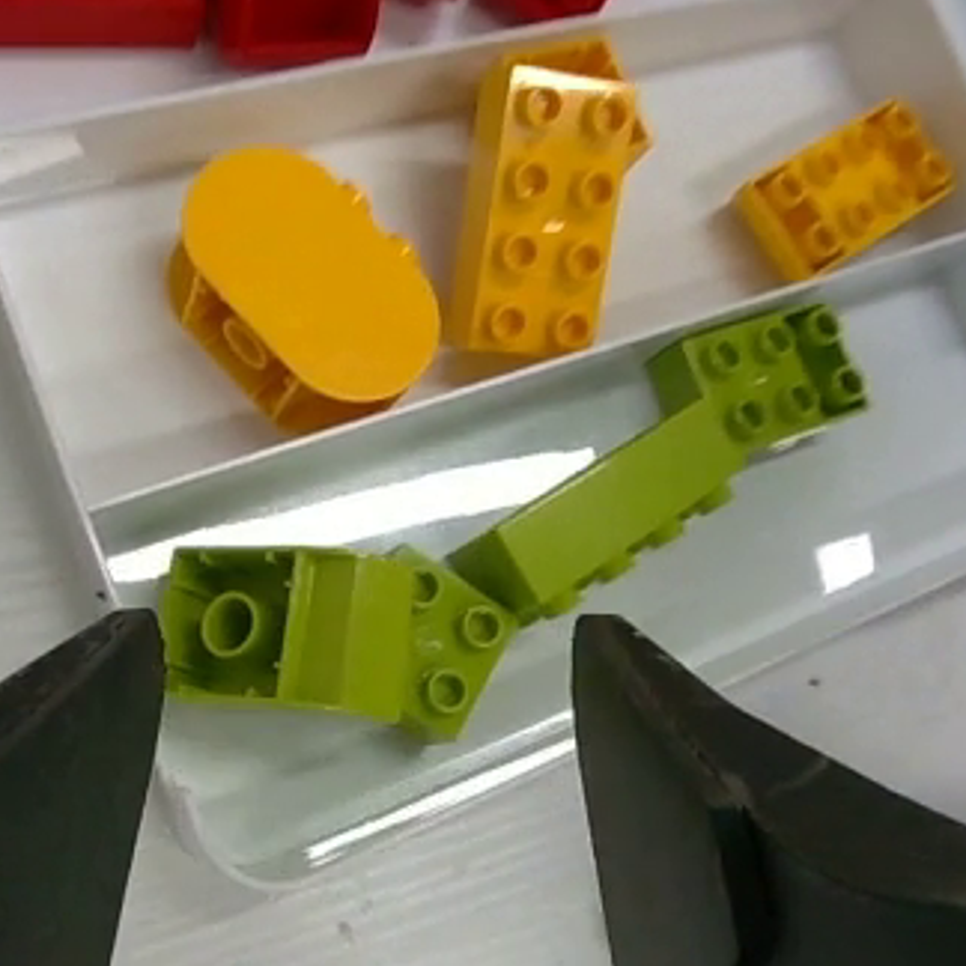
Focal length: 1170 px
After turning the image 90 degrees clockwise, is the green brick at [263, 627] above or below the yellow brick at [815, 210]?
Answer:
above
After a quarter turn to the right, which edge would the green brick at [263, 627] be closer to, the top or bottom?
Answer:
top
When a scanner sweeps this picture from top to bottom, does it reach the green brick at [263, 627] earlier than the yellow brick at [815, 210]?
Answer:
no
If someone blew on the yellow brick at [815, 210] from the side facing the middle of the photo, which way would it drift in the image, right or left?
Answer:
right
